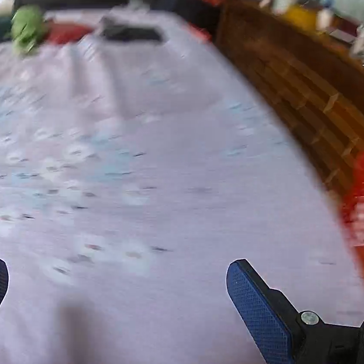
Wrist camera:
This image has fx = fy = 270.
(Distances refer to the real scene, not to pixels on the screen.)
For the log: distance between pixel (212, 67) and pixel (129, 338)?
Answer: 0.394 metres
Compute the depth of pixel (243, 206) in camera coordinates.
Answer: 0.211 metres
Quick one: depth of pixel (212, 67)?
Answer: 0.402 metres
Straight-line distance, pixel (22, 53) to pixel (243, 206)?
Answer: 0.405 metres
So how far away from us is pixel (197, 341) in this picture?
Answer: 0.133 metres
